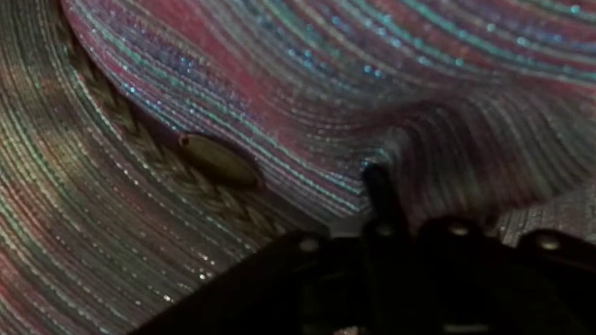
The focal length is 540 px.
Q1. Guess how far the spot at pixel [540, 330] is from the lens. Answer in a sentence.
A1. The camera sees the spot at pixel [540, 330] at a depth of 0.087 metres.

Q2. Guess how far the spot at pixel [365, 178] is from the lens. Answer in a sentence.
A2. The camera sees the spot at pixel [365, 178] at a depth of 0.165 metres.

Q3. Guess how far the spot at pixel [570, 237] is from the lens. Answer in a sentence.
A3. The camera sees the spot at pixel [570, 237] at a depth of 0.123 metres.

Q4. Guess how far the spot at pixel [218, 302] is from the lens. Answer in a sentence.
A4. The camera sees the spot at pixel [218, 302] at a depth of 0.101 metres.

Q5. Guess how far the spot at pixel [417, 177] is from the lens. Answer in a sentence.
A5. The camera sees the spot at pixel [417, 177] at a depth of 0.157 metres.

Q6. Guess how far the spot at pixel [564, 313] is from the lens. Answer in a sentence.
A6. The camera sees the spot at pixel [564, 313] at a depth of 0.092 metres.

